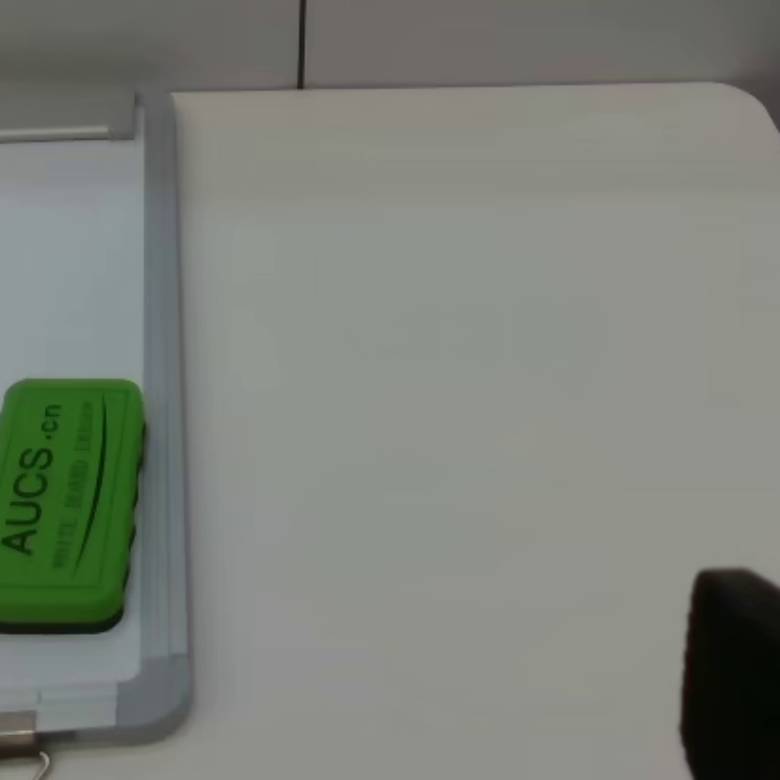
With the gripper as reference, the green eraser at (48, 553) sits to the left.
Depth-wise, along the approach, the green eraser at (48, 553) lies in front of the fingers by 25.9 cm.
